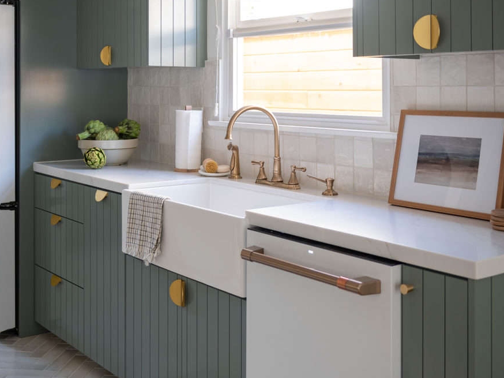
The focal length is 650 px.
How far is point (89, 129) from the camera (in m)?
3.537
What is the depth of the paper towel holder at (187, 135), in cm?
329.5
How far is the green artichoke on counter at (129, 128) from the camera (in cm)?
364.5
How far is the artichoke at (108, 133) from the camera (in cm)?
350.6
